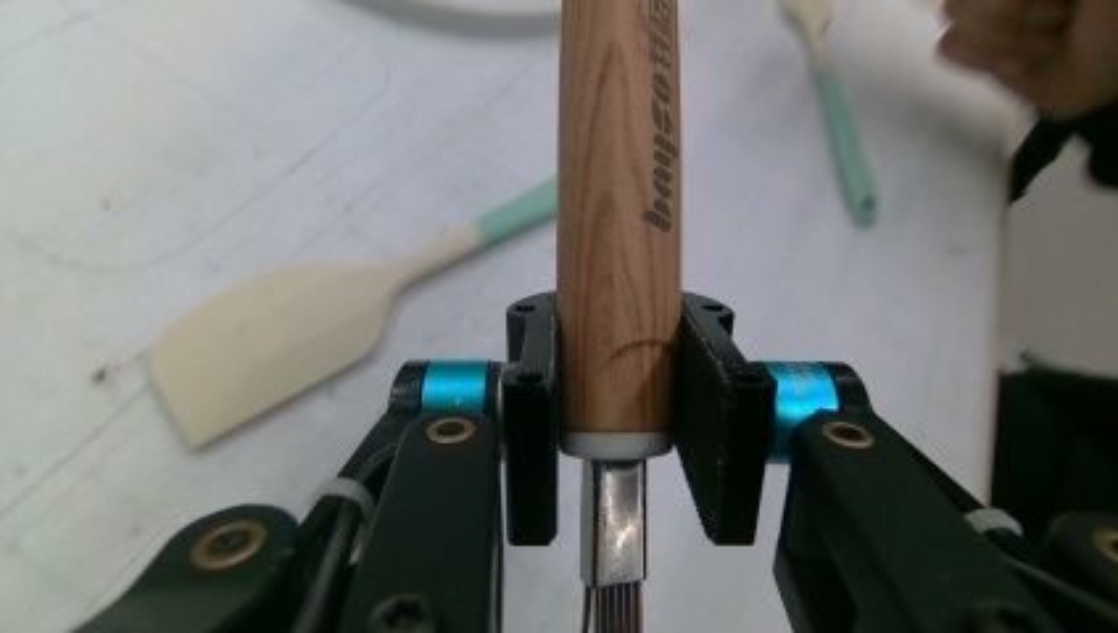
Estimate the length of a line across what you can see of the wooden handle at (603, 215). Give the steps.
Real size ≈ 1.7 cm
Opposite edges: (560, 215), (679, 217)
Apparent size = √((679 − 560)² + (217 − 215)²) = 119 px
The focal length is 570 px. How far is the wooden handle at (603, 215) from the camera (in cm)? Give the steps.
Depth = focal length × real size ÷ apparent size = 570 × 1.7 ÷ 119 = 8.1 cm
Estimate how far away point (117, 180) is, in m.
0.181
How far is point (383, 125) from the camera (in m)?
0.221
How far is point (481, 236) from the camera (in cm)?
20.1
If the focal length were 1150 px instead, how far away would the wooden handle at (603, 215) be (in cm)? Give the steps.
Depth = focal length × real size ÷ apparent size = 1150 × 1.7 ÷ 119 = 16.4 cm
